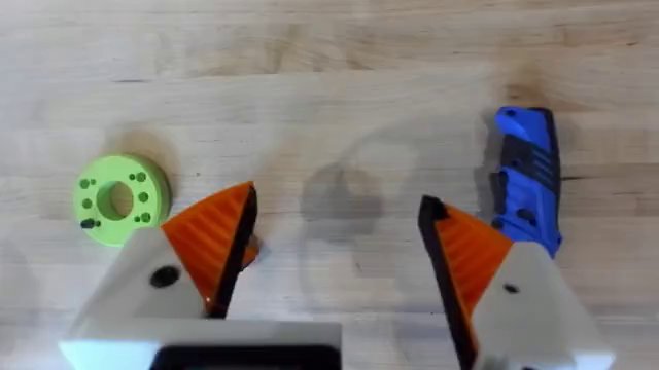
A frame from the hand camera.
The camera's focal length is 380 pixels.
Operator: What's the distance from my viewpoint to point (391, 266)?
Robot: About 347 millimetres
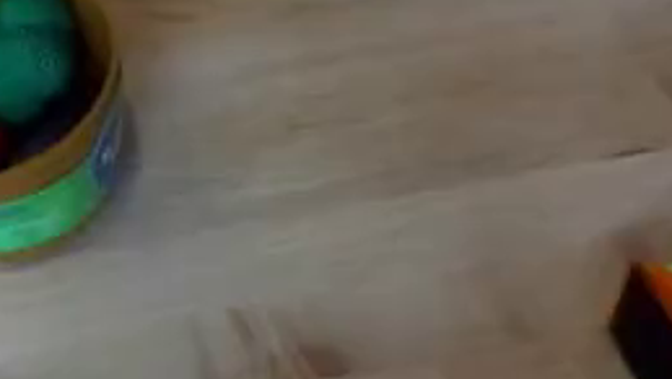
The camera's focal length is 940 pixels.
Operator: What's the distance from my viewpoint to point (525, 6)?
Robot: About 582 millimetres
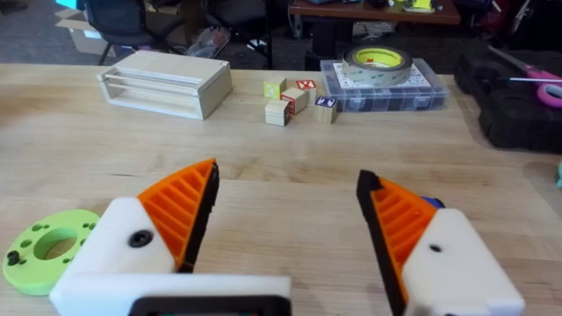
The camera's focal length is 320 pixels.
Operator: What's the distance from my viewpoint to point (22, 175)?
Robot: About 414 millimetres
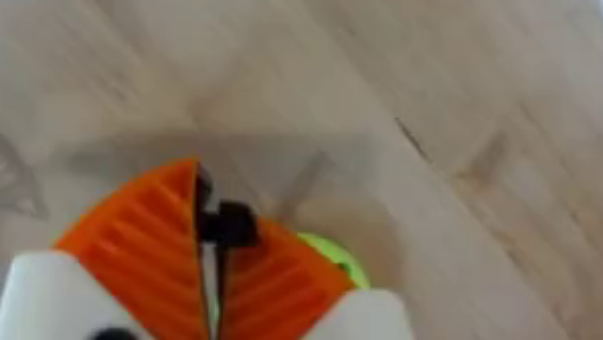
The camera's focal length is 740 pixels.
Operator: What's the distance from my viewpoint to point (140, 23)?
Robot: About 400 millimetres
